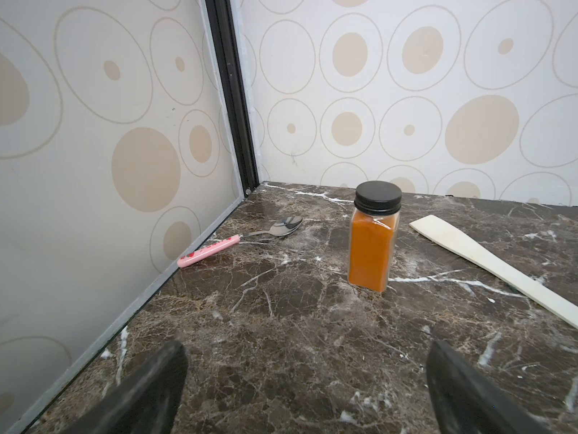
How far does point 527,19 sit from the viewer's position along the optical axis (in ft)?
1.02

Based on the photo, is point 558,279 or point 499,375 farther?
point 558,279

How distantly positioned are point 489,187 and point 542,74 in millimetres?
172

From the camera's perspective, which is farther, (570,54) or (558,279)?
(570,54)

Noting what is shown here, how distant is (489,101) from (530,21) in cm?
9.7

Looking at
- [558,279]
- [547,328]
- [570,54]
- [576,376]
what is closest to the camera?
[576,376]

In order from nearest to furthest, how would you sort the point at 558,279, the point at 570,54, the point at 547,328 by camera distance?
the point at 547,328 → the point at 558,279 → the point at 570,54

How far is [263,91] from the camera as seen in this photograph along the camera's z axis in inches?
18.68

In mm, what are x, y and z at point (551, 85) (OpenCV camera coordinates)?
(391, -182, 332)

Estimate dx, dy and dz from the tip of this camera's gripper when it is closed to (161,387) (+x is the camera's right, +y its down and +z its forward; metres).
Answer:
(-0.048, 0.002, -0.012)

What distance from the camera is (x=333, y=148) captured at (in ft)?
1.58

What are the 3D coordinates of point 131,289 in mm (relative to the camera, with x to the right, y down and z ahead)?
(-208, 90, 340)

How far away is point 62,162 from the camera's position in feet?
0.84

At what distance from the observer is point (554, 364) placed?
18.4cm

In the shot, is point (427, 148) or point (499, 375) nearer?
point (499, 375)

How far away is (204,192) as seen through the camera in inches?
17.95

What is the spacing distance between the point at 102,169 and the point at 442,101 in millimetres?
494

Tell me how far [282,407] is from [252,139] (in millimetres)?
455

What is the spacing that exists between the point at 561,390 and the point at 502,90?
0.38m

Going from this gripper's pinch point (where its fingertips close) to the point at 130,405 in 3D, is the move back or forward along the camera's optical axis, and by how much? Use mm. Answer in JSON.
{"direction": "back", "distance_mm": 25}

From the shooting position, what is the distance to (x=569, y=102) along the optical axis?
1.092 ft

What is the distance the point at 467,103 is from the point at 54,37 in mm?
527

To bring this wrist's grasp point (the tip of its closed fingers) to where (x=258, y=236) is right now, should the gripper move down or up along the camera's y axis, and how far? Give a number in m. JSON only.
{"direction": "up", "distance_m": 0.023}

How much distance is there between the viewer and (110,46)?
284 mm

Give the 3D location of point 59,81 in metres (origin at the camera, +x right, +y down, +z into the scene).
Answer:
(-0.216, -0.120, 0.245)

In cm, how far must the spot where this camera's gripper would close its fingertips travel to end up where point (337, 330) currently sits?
15.1

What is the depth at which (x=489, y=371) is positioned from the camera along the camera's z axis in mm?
186
